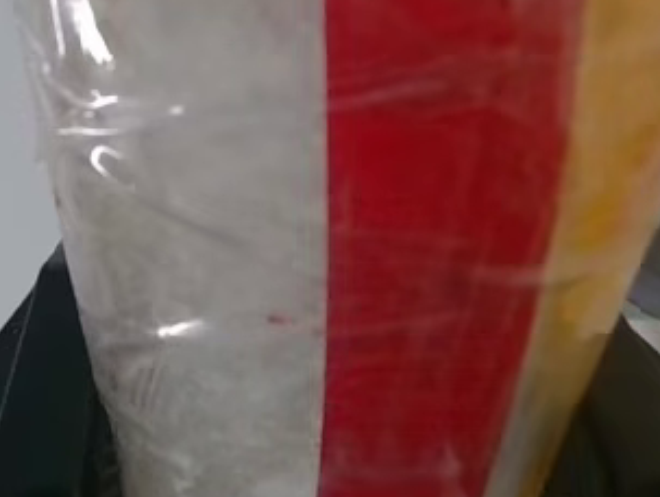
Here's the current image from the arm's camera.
[INFO] measured depth of the spot at pixel (497, 428): 2.6 in
[INFO] measured depth of the spot at pixel (149, 321): 2.5 in
[INFO] measured depth of the spot at pixel (297, 338): 2.4 in
